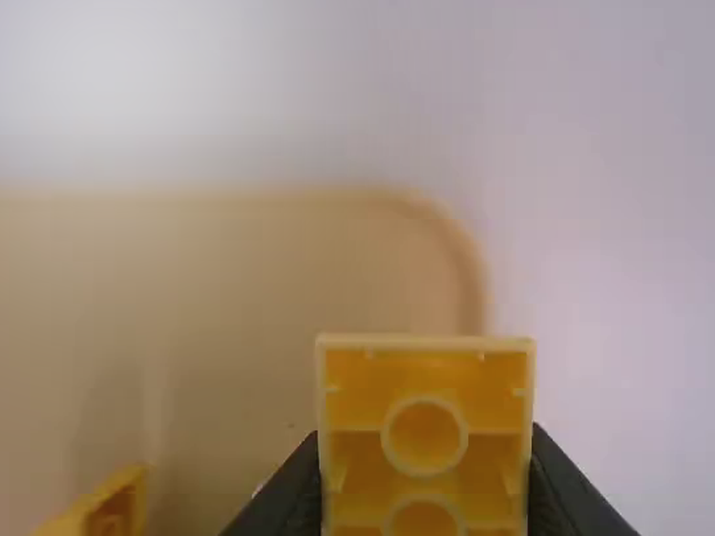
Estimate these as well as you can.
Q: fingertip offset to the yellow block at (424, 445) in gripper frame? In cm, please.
0.0 centimeters to the left, 1.1 centimeters up, 0.9 centimeters back

